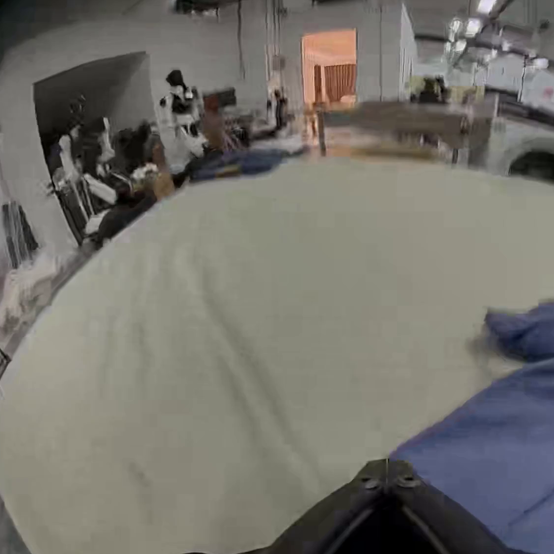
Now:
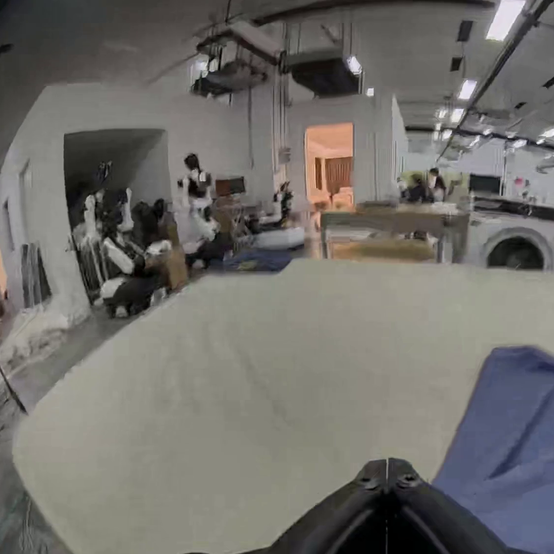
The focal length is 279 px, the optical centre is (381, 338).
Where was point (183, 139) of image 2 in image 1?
[166, 59]
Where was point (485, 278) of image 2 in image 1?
[514, 186]
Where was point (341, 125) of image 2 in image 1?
[342, 31]
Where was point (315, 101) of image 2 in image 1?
[313, 7]
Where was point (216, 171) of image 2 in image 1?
[203, 86]
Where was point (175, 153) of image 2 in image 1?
[157, 74]
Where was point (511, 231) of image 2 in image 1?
[538, 142]
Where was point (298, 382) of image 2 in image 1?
[276, 308]
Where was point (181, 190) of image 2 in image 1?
[165, 109]
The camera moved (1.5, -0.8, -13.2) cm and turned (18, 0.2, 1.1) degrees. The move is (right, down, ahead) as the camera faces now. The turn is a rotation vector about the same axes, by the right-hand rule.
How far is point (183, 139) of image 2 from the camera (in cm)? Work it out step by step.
Match in image 1: (166, 59)
Lens distortion: too large to triangulate
Estimated depth: about 311.3 cm
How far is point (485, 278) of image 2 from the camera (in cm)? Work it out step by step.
Match in image 1: (514, 186)
Lens distortion: too large to triangulate
Estimated depth: about 88.6 cm
